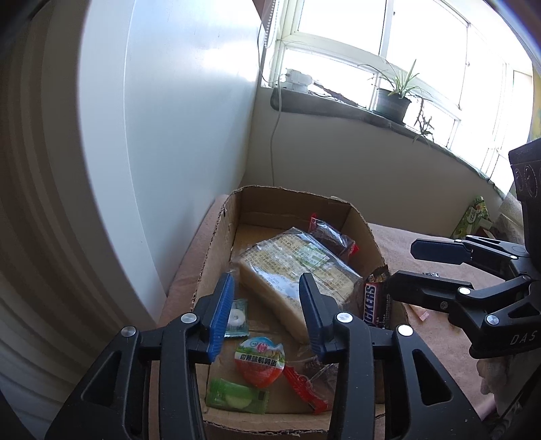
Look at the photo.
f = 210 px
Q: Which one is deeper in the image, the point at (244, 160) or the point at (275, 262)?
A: the point at (244, 160)
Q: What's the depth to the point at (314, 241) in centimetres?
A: approx. 22.5cm
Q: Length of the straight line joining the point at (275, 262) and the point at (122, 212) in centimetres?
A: approx. 14.3cm
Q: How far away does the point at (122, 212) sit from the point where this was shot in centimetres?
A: approx. 10.2cm
